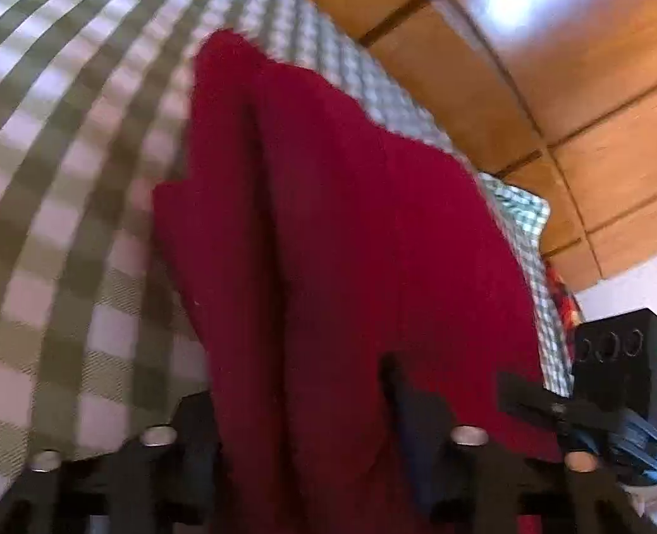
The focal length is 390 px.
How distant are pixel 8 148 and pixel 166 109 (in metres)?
0.08

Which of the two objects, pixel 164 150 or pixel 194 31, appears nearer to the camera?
pixel 164 150

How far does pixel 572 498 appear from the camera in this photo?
0.186 feet

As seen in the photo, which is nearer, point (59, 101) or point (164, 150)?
point (59, 101)

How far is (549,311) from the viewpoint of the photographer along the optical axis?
64.2cm

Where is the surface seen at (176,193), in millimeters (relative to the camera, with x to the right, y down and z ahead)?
(-55, -27, 131)

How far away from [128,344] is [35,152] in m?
0.07

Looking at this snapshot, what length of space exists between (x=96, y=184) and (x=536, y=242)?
0.89 metres

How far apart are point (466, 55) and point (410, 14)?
0.11 m

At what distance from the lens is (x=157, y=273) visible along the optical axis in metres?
0.12

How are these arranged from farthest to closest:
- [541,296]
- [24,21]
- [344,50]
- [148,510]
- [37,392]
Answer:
[541,296], [344,50], [24,21], [37,392], [148,510]

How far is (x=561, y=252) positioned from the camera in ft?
3.03

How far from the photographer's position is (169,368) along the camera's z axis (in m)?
0.11

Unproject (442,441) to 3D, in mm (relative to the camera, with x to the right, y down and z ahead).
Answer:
(26, 39, 79)

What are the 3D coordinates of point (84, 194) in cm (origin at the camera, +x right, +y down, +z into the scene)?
(-8.3, -2.5, 11.2)

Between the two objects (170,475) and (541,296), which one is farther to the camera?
(541,296)

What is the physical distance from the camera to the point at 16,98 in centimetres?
9.9

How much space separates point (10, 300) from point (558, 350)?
0.73 m

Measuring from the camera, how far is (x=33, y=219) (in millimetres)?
95

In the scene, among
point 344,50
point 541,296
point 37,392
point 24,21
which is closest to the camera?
point 37,392

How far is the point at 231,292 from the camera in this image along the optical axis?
0.10 meters

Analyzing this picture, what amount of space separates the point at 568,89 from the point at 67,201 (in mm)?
708

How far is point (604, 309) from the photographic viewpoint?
106.6cm
